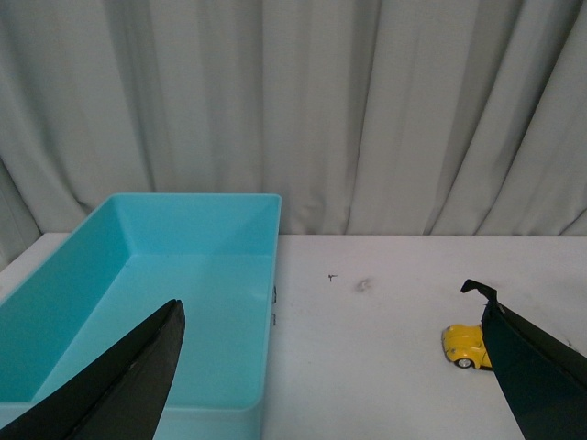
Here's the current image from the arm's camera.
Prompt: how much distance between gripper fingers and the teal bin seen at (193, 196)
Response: roughly 17.2 inches

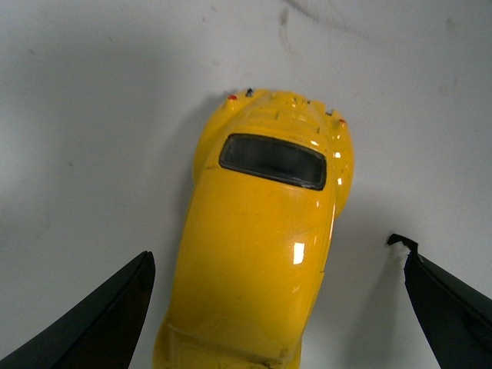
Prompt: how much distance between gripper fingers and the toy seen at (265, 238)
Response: roughly 1.2 inches

